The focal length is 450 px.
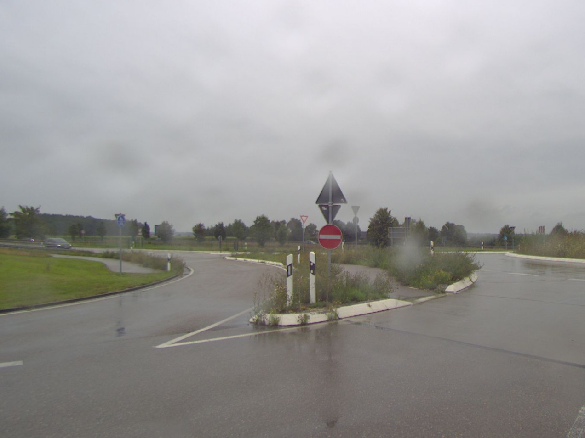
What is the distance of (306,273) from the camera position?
10.5 meters

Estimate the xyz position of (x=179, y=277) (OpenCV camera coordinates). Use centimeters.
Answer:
(-611, 310, 2552)

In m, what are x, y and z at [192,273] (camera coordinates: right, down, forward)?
(-5.47, 2.90, 25.73)

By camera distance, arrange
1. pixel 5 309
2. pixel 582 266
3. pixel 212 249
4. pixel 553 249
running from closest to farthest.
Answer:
1. pixel 5 309
2. pixel 582 266
3. pixel 553 249
4. pixel 212 249

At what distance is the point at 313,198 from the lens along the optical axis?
11.2m

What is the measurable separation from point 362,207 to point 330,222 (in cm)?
86

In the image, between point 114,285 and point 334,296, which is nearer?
point 334,296

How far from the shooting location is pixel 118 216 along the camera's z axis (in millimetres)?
25298

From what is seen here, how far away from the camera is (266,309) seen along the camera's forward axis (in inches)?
345

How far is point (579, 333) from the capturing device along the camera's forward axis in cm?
637

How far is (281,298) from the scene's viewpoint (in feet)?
29.8

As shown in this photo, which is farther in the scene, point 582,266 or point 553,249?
point 553,249

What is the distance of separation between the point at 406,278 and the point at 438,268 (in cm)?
106

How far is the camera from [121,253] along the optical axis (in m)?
39.0

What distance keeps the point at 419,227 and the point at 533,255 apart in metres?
44.1

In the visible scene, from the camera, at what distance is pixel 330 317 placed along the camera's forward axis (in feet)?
29.4

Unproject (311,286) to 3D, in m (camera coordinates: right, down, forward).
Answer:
(0.43, 1.45, 10.06)

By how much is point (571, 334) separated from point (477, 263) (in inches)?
421

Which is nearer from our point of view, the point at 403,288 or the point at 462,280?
the point at 403,288

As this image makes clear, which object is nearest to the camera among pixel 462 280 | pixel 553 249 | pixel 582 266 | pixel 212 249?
pixel 462 280

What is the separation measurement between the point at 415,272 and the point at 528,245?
20849 mm

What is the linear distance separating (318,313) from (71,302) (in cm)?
721

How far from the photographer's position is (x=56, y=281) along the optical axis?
57.8ft
